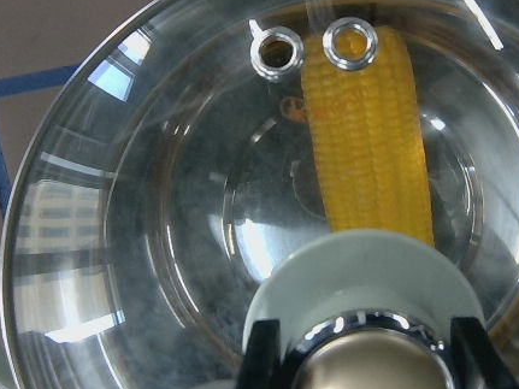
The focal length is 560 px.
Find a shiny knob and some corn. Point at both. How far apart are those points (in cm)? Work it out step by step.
Shiny knob: at (361, 383), depth ~ 13.4 cm
Corn: at (370, 143), depth ~ 23.0 cm
Gap in the image plane ~ 5.8 cm
Depth gap = 23.0 - 13.4 = 9.6 cm
Straight-line distance = sqrt(gap in the image plane**2 + depth gap**2) = sqrt(5.8**2 + 9.6**2) = 11.2 cm
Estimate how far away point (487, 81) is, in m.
0.24
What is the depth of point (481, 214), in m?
0.28
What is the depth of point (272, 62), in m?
0.22
